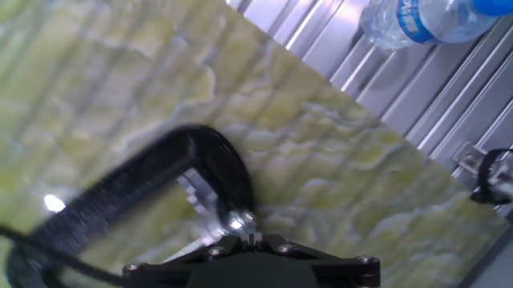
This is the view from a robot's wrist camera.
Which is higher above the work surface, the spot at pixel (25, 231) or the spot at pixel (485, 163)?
It's the spot at pixel (485, 163).
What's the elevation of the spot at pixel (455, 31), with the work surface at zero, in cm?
Its height is 13.1 cm.
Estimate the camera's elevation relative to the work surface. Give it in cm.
The camera is at 39.5 cm.
